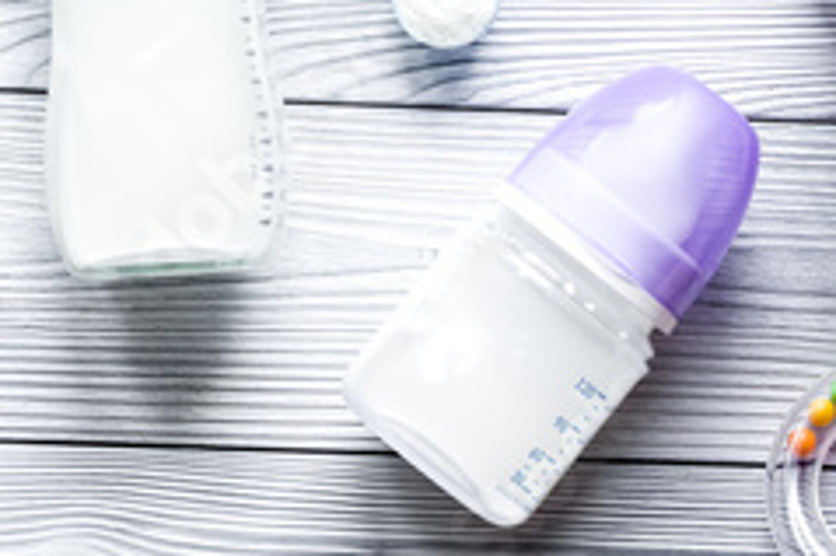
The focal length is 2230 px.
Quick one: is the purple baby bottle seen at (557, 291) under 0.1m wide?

yes

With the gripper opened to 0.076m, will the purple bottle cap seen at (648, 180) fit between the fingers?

yes

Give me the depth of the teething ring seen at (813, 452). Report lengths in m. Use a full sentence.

The teething ring seen at (813, 452) appears at a camera distance of 0.632m.

